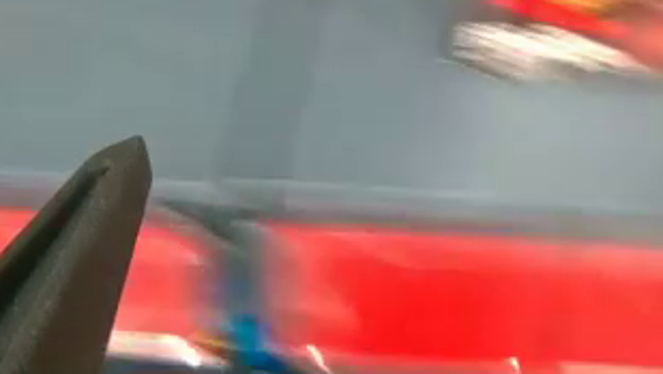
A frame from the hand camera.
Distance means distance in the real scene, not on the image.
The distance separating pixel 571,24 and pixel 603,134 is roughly 3.4 centimeters.
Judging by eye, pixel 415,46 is 21.6 centimeters from the camera.
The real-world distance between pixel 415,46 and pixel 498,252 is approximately 7.4 centimeters.
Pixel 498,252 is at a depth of 17.7 centimeters.
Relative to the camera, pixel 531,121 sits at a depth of 19.7 centimeters.
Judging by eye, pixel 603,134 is 19.2 centimeters from the camera.
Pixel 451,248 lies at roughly 17.8 centimeters from the camera.
